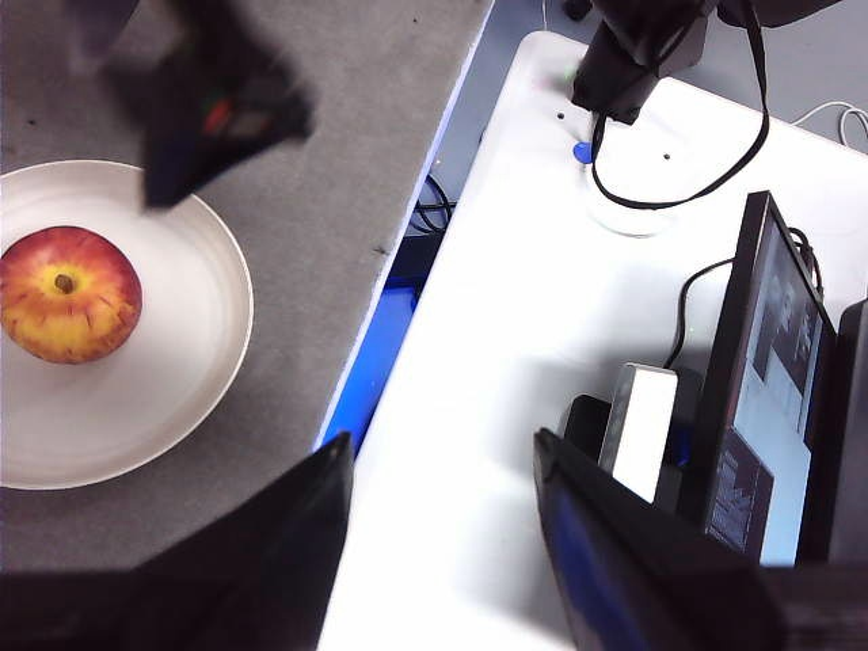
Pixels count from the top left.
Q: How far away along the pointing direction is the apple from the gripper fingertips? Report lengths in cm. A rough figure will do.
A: About 20cm
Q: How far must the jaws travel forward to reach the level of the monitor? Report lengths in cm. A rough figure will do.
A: About 16cm
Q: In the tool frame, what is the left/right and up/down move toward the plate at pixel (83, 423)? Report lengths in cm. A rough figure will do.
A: Left: 20cm and down: 10cm
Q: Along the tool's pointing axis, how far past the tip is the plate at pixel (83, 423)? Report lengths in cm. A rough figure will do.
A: About 19cm
